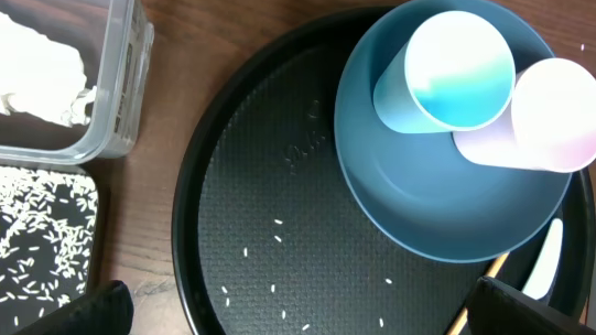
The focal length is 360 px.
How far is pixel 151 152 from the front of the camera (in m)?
0.28

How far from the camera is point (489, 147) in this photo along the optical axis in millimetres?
258

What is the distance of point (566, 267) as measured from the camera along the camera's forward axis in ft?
1.06

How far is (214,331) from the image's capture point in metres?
0.27

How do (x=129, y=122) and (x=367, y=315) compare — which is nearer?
(x=129, y=122)

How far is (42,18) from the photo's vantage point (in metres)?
0.27

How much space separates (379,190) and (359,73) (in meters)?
0.10

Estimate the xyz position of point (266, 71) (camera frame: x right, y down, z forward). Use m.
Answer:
(-0.025, -0.077, 0.286)

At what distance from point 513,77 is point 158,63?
254 mm

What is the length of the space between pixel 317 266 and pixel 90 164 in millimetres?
190

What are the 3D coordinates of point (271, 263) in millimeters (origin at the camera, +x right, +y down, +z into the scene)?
(-21, 76, 281)

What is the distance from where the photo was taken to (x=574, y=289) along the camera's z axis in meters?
0.32

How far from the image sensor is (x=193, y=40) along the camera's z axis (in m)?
0.28

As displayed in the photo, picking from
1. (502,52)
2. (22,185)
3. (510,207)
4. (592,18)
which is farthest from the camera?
(592,18)

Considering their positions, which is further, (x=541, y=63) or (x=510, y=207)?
(x=510, y=207)

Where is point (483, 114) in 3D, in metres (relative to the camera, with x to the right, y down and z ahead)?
(0.120, -0.035, 0.229)

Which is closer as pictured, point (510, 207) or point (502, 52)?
point (502, 52)

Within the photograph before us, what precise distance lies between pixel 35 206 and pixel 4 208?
2.0cm

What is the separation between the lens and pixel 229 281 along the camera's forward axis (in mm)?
274

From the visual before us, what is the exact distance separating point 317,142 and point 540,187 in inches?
7.20

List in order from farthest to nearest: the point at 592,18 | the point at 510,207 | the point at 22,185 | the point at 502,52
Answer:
the point at 592,18
the point at 510,207
the point at 22,185
the point at 502,52

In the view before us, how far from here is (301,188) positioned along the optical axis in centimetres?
28.9

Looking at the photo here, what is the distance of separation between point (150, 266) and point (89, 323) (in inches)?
8.19
